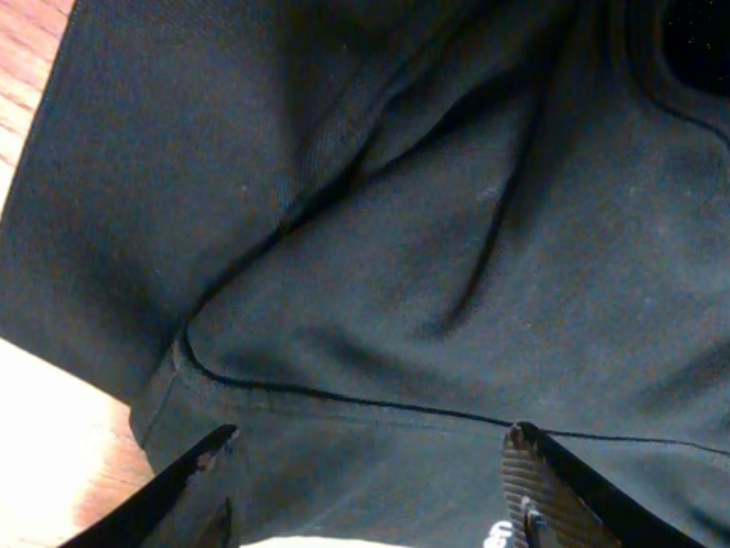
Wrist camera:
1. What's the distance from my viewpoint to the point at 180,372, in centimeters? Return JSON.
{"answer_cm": 15.2}
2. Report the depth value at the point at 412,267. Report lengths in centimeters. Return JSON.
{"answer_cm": 14.0}
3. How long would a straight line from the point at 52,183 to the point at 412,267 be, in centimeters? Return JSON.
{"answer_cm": 9.9}
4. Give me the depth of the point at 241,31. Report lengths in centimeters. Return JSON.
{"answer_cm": 11.7}
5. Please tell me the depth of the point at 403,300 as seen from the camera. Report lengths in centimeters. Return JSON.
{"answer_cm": 14.4}
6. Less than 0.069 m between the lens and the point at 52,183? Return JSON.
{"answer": false}
